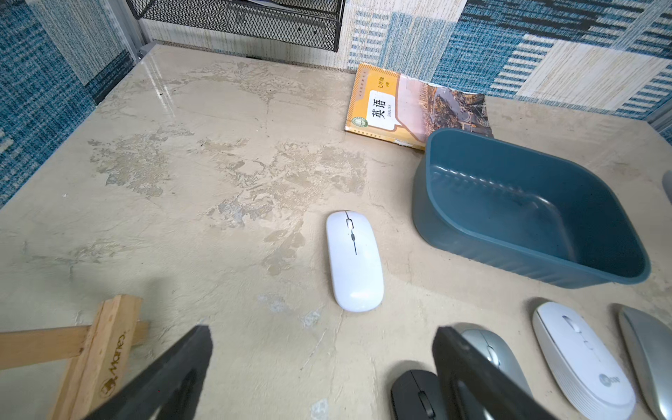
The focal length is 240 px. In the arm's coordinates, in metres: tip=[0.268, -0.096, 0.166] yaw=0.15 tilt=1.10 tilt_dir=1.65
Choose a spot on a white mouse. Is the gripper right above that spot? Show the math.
White mouse: at (351, 241)
Where the gripper would land: (301, 364)
Gap right in the image ≈ 0.046 m
Gap up in the image ≈ 0.105 m
Image right, in the arm's axes = (cos(yaw), sin(yaw)) = (cos(0.15), sin(0.15)) = (0.989, 0.149)
Image up, in the arm's axes = (-sin(yaw), cos(yaw)) = (-0.149, 0.989)
Move = gap right × image right + gap up × image up = 0.046 × (0.989, 0.149) + 0.105 × (-0.149, 0.989) = (0.030, 0.111) m
New position = tip + move = (0.268, -0.096) + (0.030, 0.111) = (0.298, 0.015) m
Distance to move = √(0.030² + 0.111²) = 0.115 m
Lined up (within 0.02 m)? 0.115 ≥ 0.02, so no
